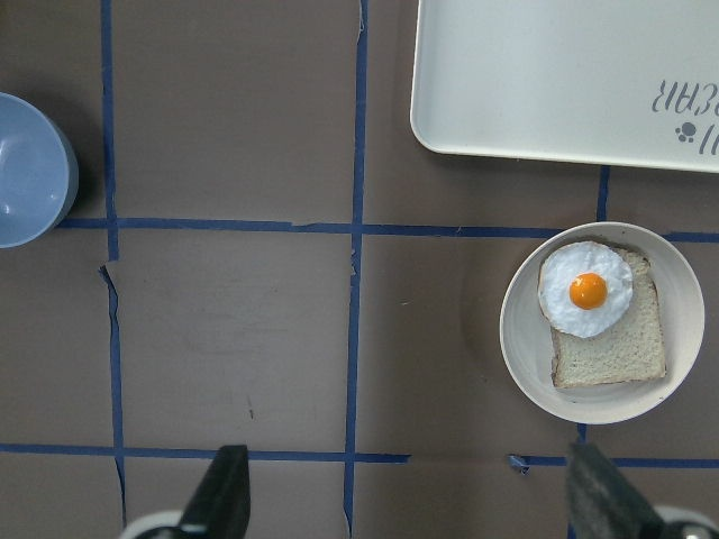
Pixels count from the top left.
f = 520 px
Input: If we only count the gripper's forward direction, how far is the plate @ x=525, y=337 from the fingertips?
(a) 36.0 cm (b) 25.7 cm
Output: (a)
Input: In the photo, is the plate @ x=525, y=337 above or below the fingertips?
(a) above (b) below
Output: (a)
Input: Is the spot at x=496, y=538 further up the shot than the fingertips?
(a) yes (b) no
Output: (b)
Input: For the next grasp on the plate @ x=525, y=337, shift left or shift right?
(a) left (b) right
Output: (b)
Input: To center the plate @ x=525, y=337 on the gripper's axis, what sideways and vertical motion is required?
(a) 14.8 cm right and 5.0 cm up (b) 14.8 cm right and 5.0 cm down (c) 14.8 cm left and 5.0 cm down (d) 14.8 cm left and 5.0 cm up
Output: (b)
